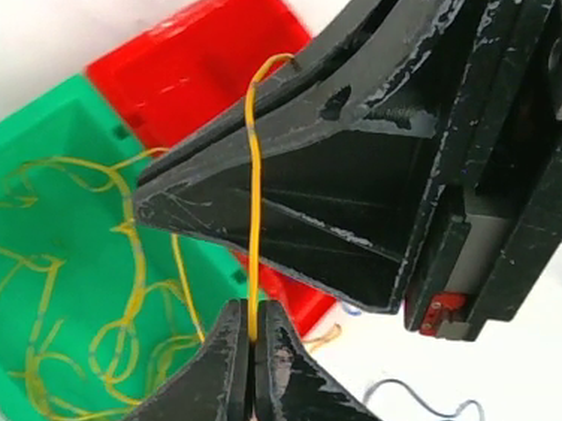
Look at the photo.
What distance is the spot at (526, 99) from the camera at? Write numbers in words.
thirteen centimetres

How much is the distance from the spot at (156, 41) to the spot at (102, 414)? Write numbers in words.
nineteen centimetres

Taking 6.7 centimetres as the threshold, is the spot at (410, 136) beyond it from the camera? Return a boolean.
true

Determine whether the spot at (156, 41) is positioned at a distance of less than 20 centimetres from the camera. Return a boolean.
false

